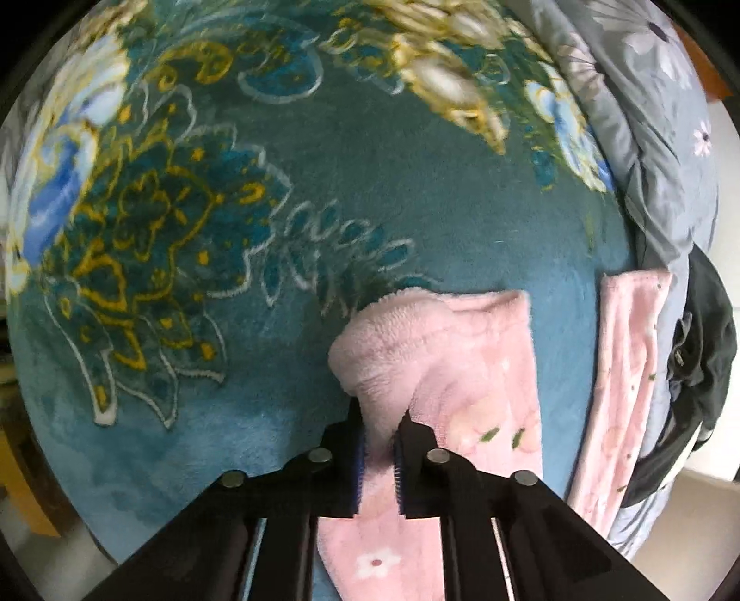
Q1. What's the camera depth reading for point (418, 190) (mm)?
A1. 154

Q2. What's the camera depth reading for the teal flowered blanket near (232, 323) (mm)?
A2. 118

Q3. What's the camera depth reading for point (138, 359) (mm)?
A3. 99

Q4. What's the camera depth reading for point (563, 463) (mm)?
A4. 217

